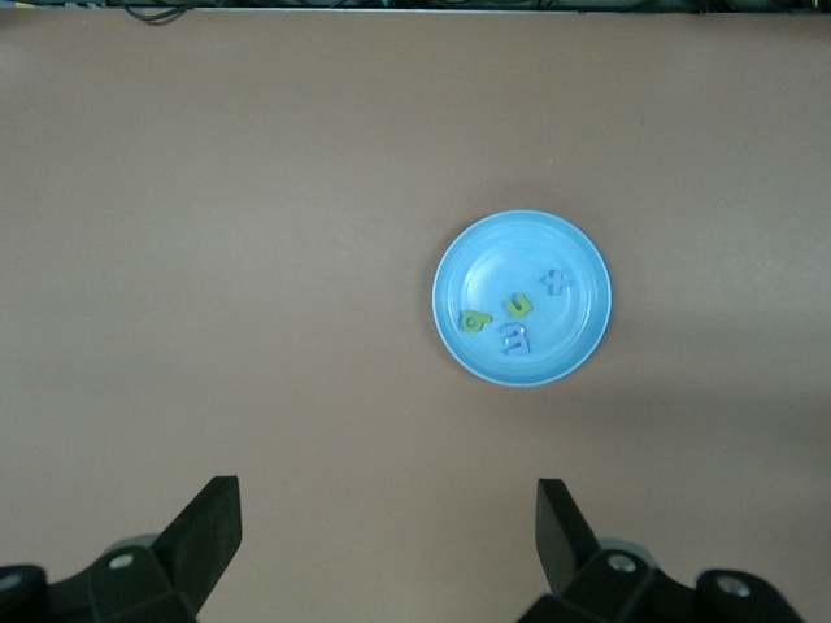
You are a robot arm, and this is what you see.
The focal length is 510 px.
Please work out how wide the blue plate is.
7.9 in

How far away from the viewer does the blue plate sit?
23.2 in

